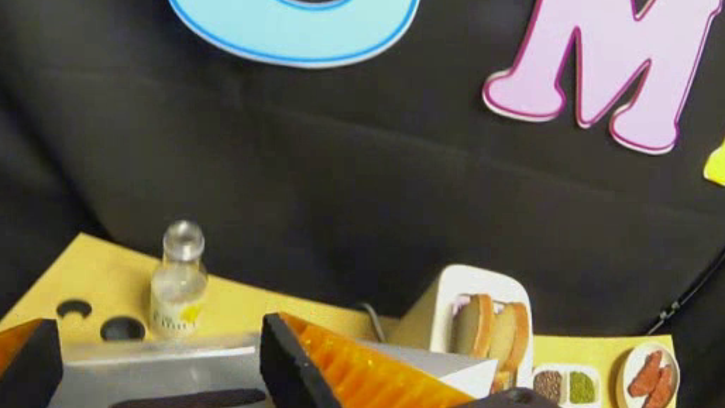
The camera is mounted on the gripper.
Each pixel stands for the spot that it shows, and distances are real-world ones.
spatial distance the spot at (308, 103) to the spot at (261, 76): 64 mm
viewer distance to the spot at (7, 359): 97 mm
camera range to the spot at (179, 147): 514 mm
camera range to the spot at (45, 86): 420 mm
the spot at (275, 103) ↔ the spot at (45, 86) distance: 285 mm
